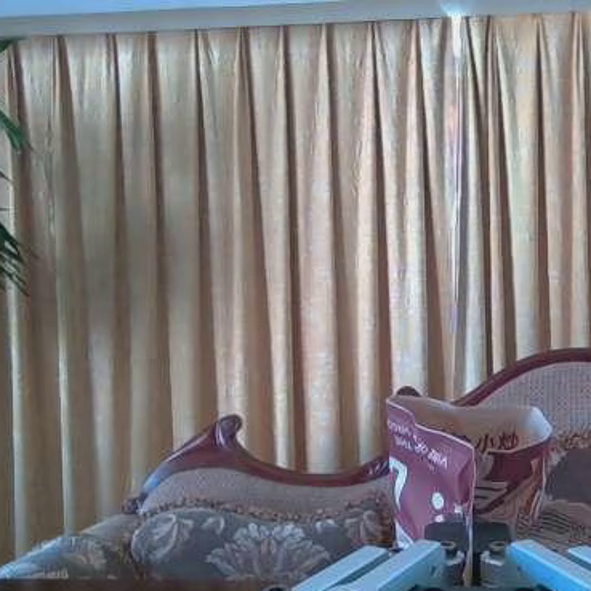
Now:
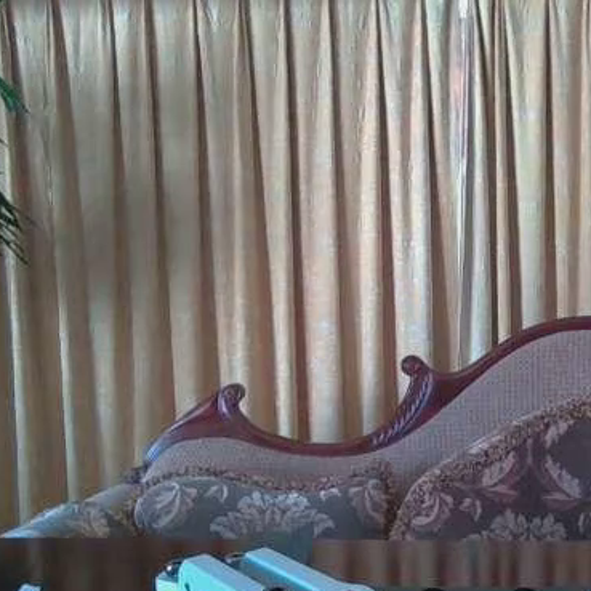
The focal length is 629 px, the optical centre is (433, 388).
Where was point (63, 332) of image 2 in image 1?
[63, 362]
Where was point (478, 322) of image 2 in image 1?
[472, 353]
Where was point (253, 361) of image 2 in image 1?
[251, 390]
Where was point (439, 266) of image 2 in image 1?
[434, 297]
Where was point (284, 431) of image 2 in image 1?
[281, 461]
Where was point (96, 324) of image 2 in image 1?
[96, 354]
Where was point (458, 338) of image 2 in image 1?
[453, 369]
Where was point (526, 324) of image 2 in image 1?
[520, 355]
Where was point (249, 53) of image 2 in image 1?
[249, 91]
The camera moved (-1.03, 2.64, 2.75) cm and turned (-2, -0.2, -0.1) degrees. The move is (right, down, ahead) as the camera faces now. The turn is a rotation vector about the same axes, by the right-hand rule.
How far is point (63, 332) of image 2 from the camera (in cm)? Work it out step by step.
In image 1: (63, 362)
Lens distortion: small
With the camera's turn undone = (63, 362) rotated by (2, 0.2, 0.1) degrees = (65, 339)
Shift in y = 339 − 332 = 7 px, too small to triangulate
Depth ≈ 245.8 cm
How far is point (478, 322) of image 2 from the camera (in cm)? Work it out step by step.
In image 1: (472, 353)
Lens distortion: small
With the camera's turn undone = (472, 353) rotated by (2, 0.2, 0.1) degrees = (474, 331)
Shift in y = 331 − 322 = 9 px, too small to triangulate
Depth ≈ 239.0 cm
